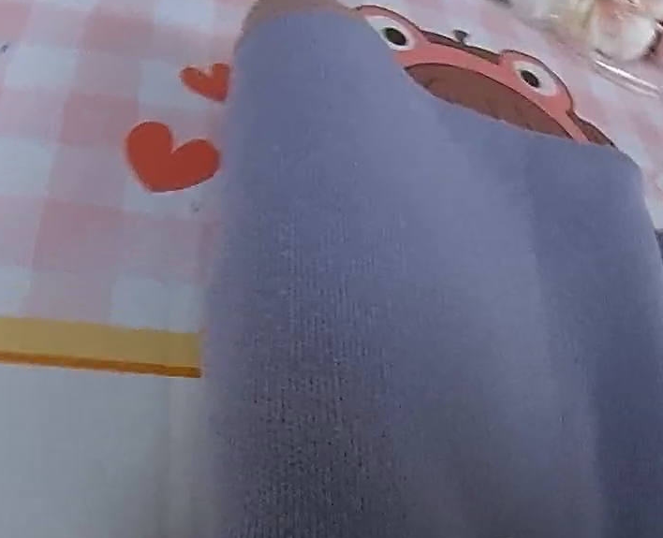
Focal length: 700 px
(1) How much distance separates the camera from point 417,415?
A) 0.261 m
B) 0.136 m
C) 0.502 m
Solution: B
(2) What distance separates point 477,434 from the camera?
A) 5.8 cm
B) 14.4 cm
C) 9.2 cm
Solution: B
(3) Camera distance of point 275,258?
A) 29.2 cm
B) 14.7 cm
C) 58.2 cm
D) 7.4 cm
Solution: B
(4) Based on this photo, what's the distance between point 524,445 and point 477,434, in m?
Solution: 0.017 m
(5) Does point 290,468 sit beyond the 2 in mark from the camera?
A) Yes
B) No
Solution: A
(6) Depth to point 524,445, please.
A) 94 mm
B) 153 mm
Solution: B
